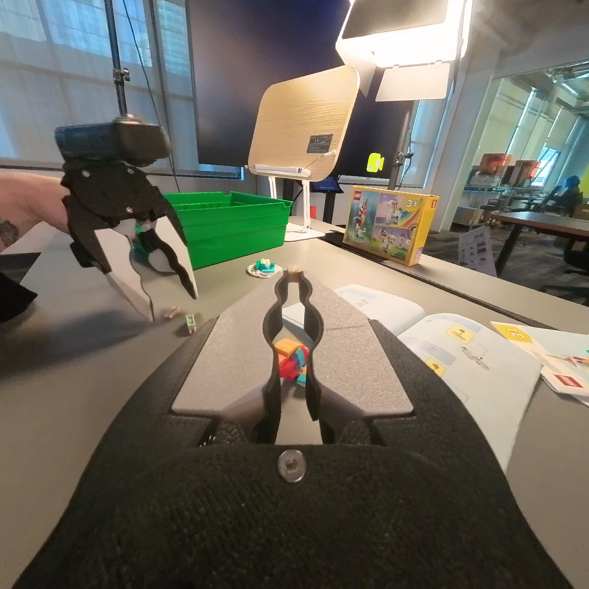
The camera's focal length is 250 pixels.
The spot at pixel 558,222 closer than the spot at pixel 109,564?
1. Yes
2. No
2
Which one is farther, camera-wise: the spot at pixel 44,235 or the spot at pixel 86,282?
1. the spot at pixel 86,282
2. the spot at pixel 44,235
2
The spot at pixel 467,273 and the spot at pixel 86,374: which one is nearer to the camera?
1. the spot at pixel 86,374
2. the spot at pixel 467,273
1
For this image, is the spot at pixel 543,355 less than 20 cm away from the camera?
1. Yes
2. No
2
